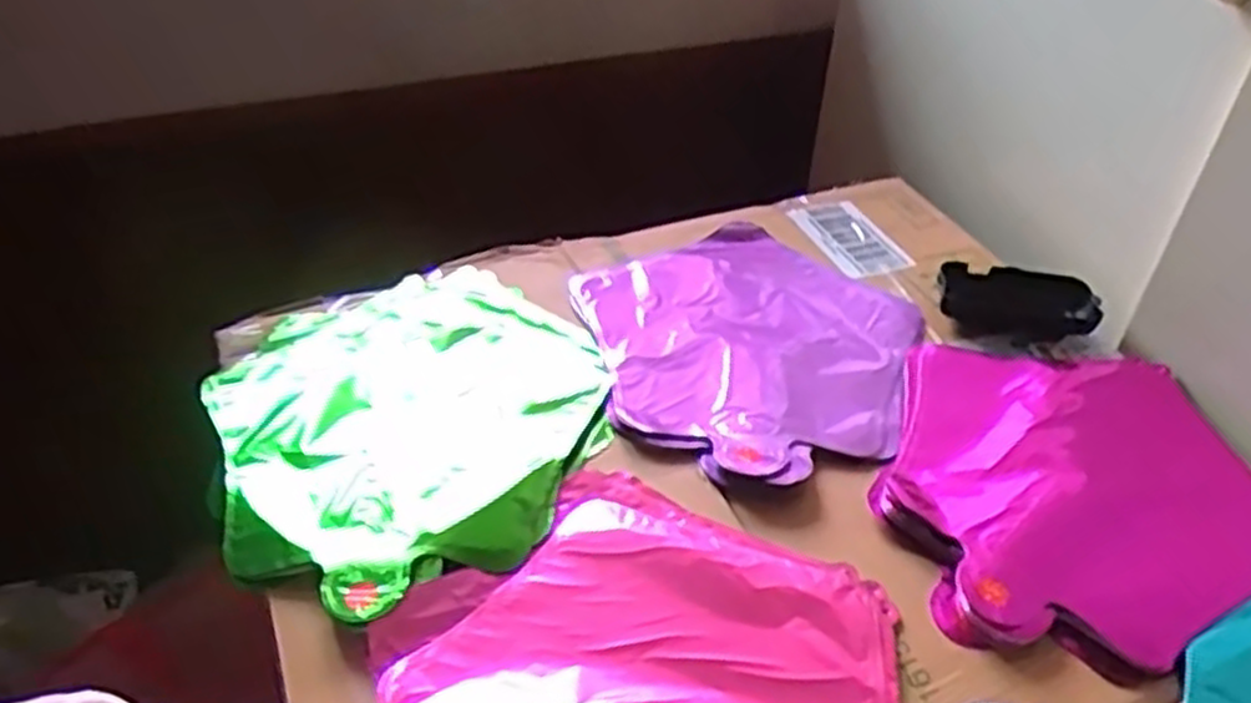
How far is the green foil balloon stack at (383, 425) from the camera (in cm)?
57.7
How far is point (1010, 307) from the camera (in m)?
0.663
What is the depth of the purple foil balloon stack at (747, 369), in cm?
64.0
